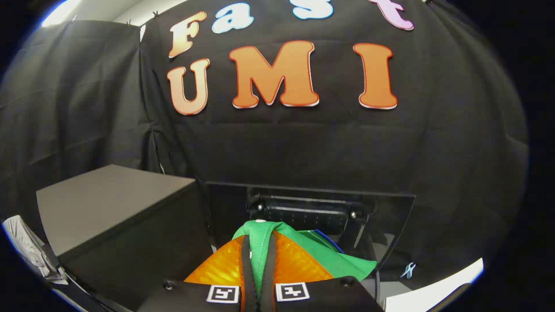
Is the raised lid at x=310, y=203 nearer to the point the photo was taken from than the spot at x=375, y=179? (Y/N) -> Y
